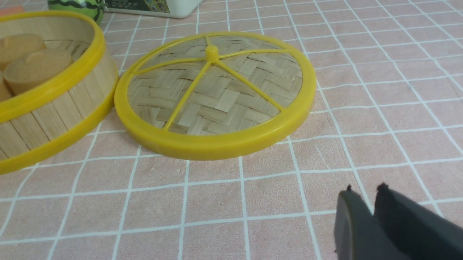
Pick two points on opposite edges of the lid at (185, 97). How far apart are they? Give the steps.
Real span ≈ 21.3 cm
Edge pixels: (115, 102), (315, 89)
Span in the image = √((315 − 115)² + (102 − 89)²) = 200 px
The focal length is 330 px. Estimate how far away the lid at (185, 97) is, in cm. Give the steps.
Depth = focal length × real span ÷ span in the image = 330 × 21.3 ÷ 200 = 35.1 cm
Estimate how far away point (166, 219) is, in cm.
26.3
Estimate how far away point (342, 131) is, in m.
0.316
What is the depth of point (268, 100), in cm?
32.5
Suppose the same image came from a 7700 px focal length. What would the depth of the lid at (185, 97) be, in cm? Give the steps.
Depth = focal length × real span ÷ span in the image = 7700 × 21.3 ÷ 200 = 820.0 cm
